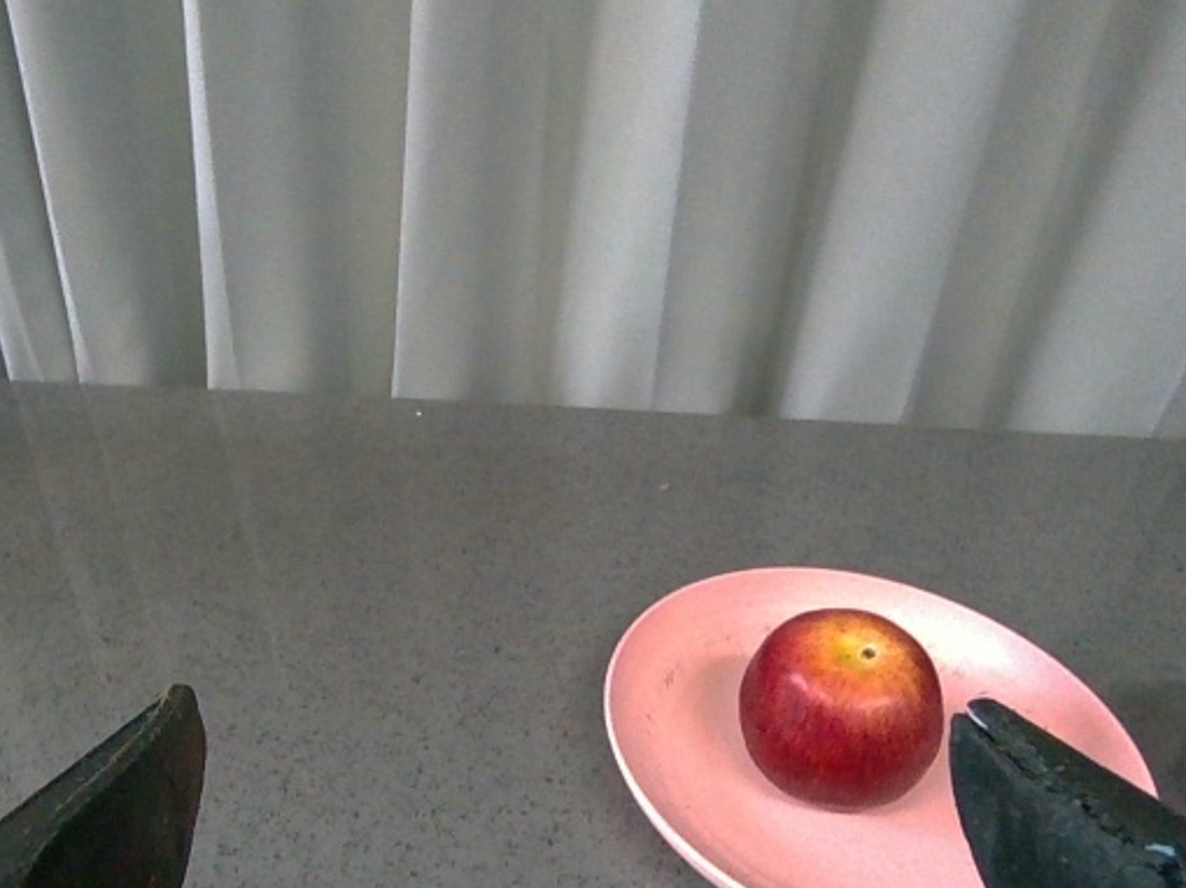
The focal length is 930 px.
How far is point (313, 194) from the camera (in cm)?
67.4
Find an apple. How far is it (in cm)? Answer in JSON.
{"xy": [839, 693], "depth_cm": 35.8}
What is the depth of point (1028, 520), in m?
0.599
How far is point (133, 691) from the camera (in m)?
0.454
